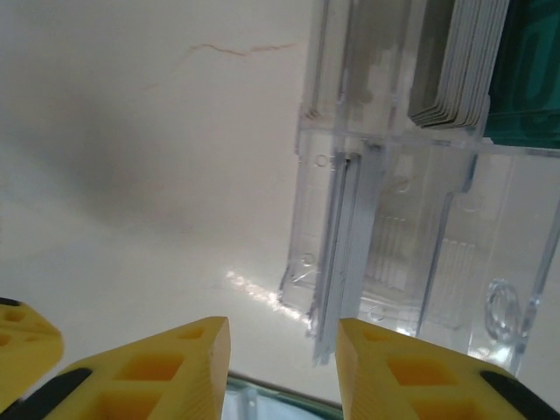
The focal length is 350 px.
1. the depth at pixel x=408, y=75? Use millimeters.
176 millimeters
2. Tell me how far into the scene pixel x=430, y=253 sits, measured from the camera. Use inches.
7.5 inches
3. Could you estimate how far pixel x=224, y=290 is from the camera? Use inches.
9.9 inches
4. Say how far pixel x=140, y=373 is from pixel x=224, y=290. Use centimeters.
18.2 centimeters
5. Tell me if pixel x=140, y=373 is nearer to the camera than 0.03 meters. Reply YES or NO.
NO
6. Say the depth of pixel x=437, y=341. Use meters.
0.197 meters
